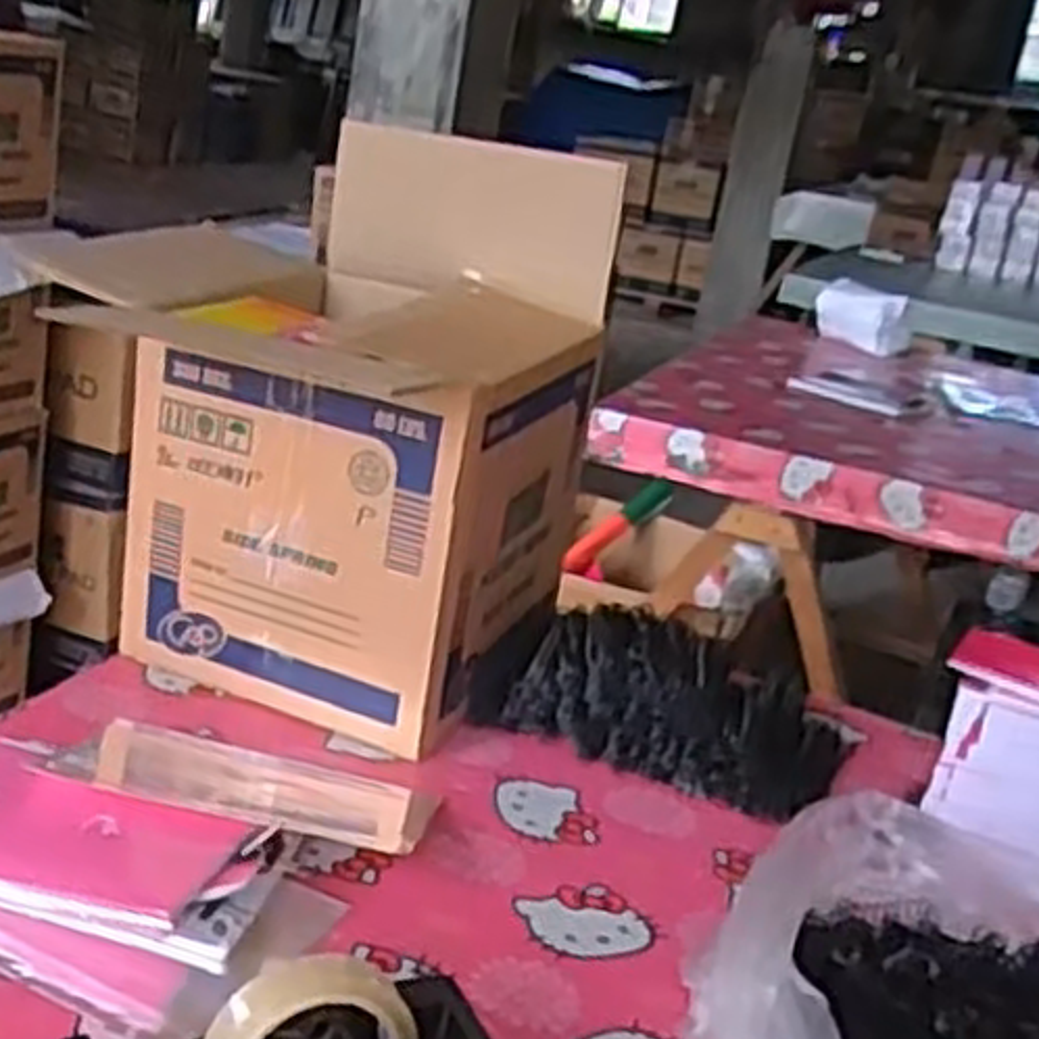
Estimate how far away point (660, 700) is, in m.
1.081
